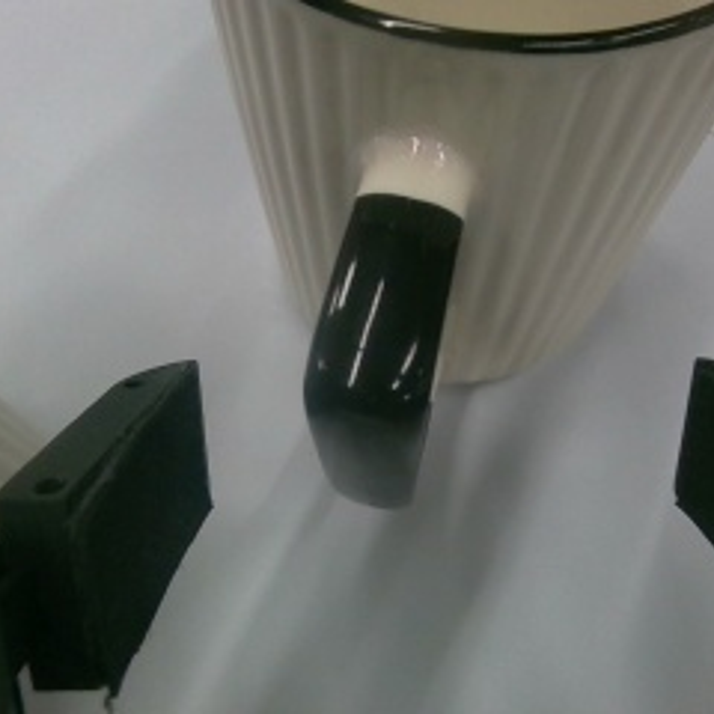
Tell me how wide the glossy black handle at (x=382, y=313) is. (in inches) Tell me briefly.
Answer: My estimate is 0.6 in.
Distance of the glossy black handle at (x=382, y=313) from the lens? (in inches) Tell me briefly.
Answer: I'd say 2.9 in.
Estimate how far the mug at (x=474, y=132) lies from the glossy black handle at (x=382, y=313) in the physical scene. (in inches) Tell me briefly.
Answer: About 1.0 in, straight-line.
